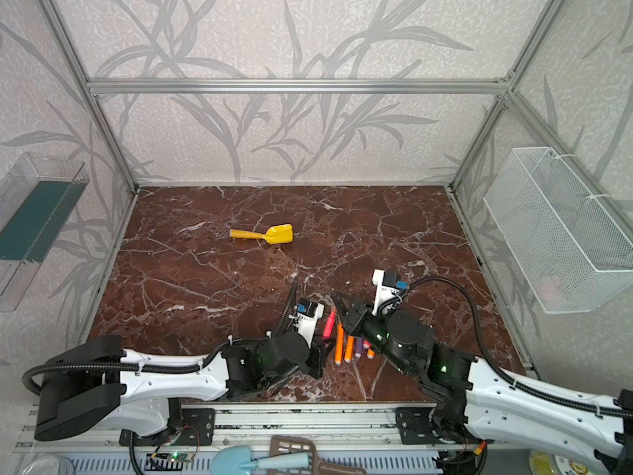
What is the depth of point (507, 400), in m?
0.516
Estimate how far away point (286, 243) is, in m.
1.077
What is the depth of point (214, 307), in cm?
94.0
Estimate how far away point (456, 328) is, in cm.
90.4
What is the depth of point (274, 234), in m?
1.097
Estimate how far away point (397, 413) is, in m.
0.763
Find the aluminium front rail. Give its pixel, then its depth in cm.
(421, 426), 74.6 cm
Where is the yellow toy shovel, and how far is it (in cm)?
(279, 233), 109.9 cm
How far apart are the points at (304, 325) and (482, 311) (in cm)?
57.3
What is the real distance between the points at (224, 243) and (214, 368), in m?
0.562
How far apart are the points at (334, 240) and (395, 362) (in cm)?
51.0
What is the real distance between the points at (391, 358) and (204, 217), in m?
0.746
